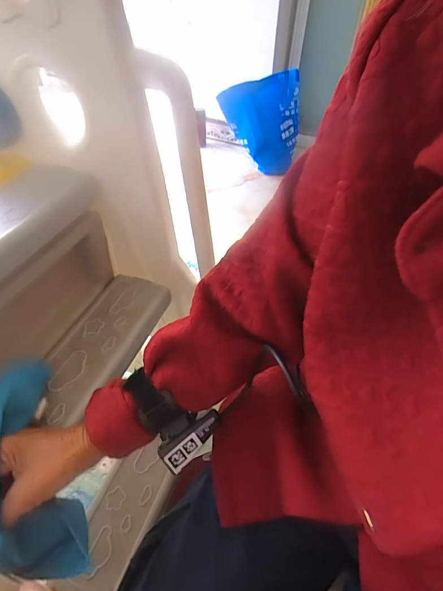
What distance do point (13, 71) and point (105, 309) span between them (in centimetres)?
31.4

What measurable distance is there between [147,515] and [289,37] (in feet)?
6.69

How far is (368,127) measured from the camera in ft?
0.51

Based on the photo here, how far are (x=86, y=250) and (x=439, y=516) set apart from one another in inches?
19.17

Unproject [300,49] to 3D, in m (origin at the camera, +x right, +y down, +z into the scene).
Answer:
(0.409, -1.269, 1.857)

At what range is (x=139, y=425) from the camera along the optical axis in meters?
0.33

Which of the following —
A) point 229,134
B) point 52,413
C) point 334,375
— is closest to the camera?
point 334,375

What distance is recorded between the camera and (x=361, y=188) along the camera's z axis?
0.538ft

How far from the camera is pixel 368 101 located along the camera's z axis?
154mm

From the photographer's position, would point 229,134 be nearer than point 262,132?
No

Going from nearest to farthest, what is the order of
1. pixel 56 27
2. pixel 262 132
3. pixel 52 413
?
pixel 56 27 < pixel 52 413 < pixel 262 132

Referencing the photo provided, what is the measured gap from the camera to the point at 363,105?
15.5 centimetres

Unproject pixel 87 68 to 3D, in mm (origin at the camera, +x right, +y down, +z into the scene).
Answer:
(-143, -242, 384)

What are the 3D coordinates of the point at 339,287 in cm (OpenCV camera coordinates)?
(6.4, -0.4, 19.3)

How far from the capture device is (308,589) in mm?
345

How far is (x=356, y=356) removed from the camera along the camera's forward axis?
209mm

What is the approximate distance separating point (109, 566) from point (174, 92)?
56.4 cm

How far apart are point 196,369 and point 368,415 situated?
153 millimetres

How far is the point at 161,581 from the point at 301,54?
220.6 centimetres

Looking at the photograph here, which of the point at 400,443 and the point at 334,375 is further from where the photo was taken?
the point at 334,375

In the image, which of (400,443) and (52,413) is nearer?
(400,443)

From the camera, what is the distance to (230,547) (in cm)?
33.4

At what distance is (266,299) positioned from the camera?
1.002 feet
